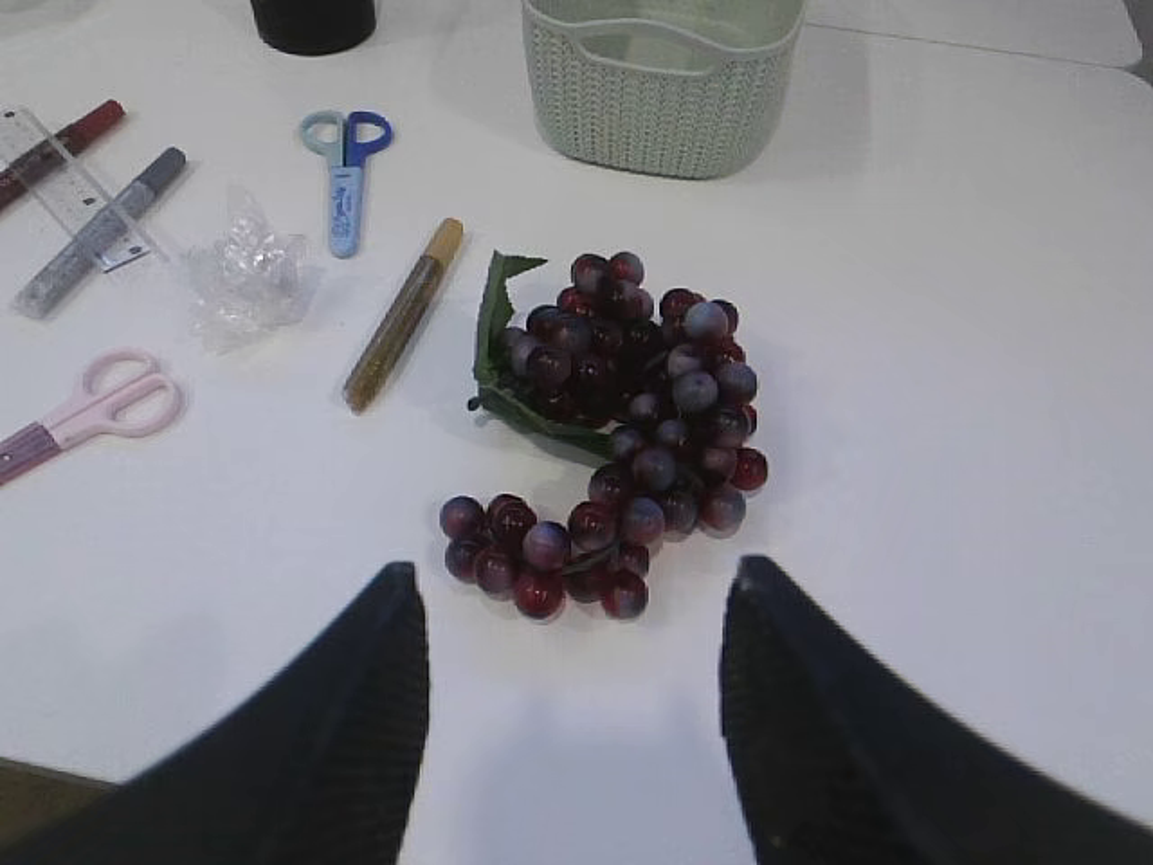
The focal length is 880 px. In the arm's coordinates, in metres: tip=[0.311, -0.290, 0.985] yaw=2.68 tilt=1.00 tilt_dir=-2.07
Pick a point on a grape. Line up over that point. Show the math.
Grape: at (546, 541)
Spot straight below the gripper: (520, 821)
Offset right in the picture: about 0.006 m
Offset up in the picture: about 0.090 m
Picture right, in the arm's axes = (cos(yaw), sin(yaw)) = (cos(2.68), sin(2.68)) = (-0.895, 0.445)
Picture up, in the arm's axes = (-sin(yaw), cos(yaw)) = (-0.445, -0.895)
Move = offset right * picture right + offset up * picture up = 0.006 * (-0.895, 0.445) + 0.090 * (-0.445, -0.895) = (-0.045, -0.078) m
Goal = tip + move = (0.311, -0.290) + (-0.045, -0.078) = (0.266, -0.368) m
Length of the move = sqrt((-0.045)^2 + (-0.078)^2) = 0.090 m
Already lined up (within 0.02 m)? 0.090 >= 0.02, so no
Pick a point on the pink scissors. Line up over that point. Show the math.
Pink scissors: at (94, 409)
Spot straight below the gripper: (520, 821)
Offset right in the picture: about -0.194 m
Offset up in the picture: about 0.172 m
Picture right, in the arm's axes = (cos(yaw), sin(yaw)) = (cos(2.68), sin(2.68)) = (-0.895, 0.445)
Picture up, in the arm's axes = (-sin(yaw), cos(yaw)) = (-0.445, -0.895)
Move = offset right * picture right + offset up * picture up = -0.194 * (-0.895, 0.445) + 0.172 * (-0.445, -0.895) = (0.097, -0.240) m
Goal = tip + move = (0.311, -0.290) + (0.097, -0.240) = (0.408, -0.530) m
Length of the move = sqrt(0.097^2 + (-0.240)^2) = 0.259 m
Already lined up (within 0.02 m)? 0.259 >= 0.02, so no
